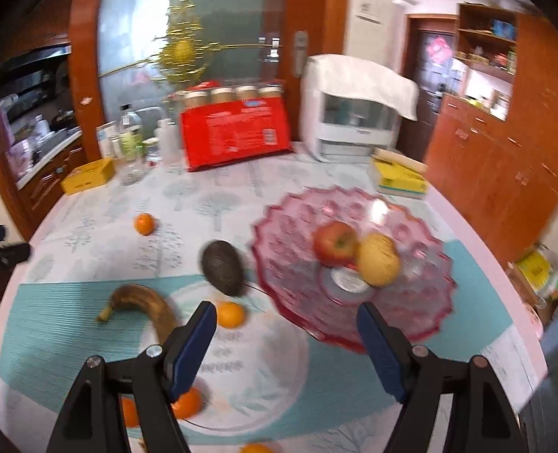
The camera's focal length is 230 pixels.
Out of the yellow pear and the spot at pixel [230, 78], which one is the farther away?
the spot at pixel [230, 78]
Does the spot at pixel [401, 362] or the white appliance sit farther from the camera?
the white appliance
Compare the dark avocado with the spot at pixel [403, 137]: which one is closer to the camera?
the dark avocado
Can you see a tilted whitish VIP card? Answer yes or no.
no
